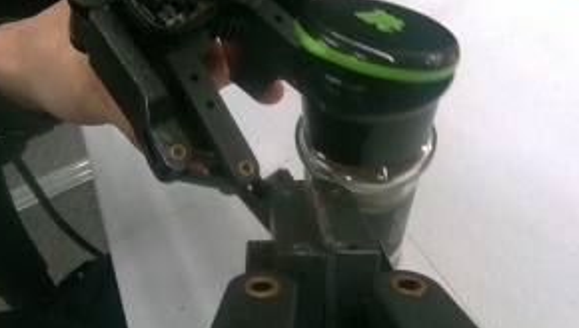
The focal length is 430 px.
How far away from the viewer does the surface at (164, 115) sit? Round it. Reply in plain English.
That's 0.12 m.
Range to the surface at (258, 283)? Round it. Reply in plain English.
The depth is 0.07 m.
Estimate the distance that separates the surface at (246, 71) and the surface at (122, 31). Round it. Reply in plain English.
They're about 0.06 m apart.
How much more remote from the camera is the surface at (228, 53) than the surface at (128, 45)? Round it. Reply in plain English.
0.05 m.
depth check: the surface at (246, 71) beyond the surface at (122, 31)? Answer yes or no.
yes
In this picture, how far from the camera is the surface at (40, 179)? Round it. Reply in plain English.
Roughly 1.33 m from the viewpoint.
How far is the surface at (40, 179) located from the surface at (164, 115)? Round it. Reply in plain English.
Approximately 1.42 m.
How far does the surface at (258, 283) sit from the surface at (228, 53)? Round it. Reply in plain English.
The distance is about 0.12 m.
